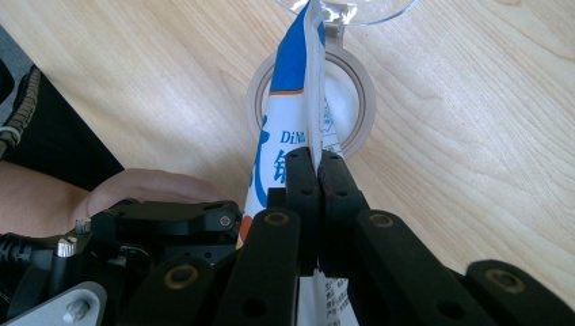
State how much farther from the camera the spot at x=202, y=37 is than the spot at x=147, y=237. (Unit: inches) No need to be exact. Tell me briefly. It's 5 inches deeper.
What's the distance from my viewpoint to the spot at x=476, y=95 in inches? No need to be exact. Tell me briefly. 10 inches or so.
If I drew a straight line from the spot at x=556, y=151 to the spot at x=202, y=37, how long would it be in inches? No need to be exact. Tell me briefly. Just about 13 inches.
Estimate the distance from the camera to the spot at x=539, y=170. (Unit: inches) No need to be exact. Tell me briefly. That's 10 inches.
For this image, is the spot at x=556, y=151 less than 6.6 inches away from the camera? Reply YES or NO. NO
